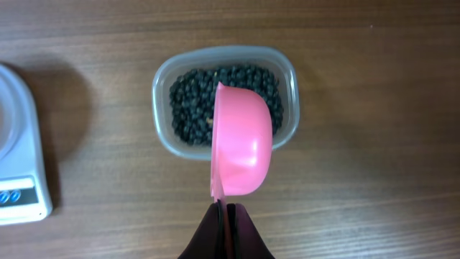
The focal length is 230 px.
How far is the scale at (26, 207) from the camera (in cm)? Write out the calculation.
Physical size ≈ 17.9 cm
Edge pixels: (26, 85), (26, 221)
Size in the image = 221 − 85 = 136 px
Distance from the camera = focal length × physical size / size in the image = 230 × 17.9 / 136 = 30.3 cm
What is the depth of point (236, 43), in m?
0.326
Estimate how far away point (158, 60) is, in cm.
32.2
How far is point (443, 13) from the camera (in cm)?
33.8
